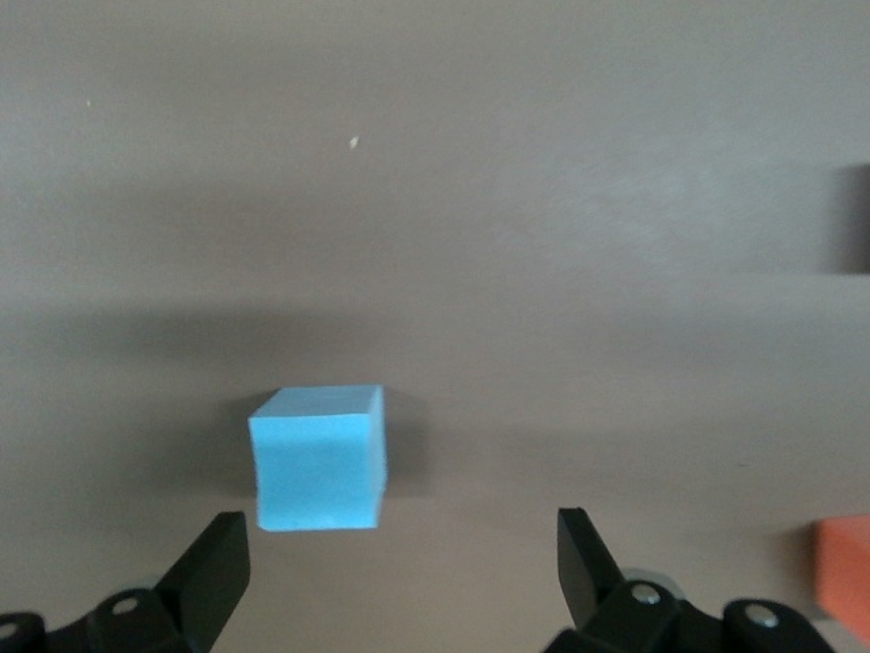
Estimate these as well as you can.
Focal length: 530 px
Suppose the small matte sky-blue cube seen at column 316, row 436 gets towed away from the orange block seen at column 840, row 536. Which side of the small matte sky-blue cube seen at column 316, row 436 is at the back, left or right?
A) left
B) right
B
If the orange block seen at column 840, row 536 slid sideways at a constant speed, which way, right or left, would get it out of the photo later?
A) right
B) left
B
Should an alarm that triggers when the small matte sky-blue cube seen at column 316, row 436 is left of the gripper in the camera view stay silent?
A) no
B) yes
A
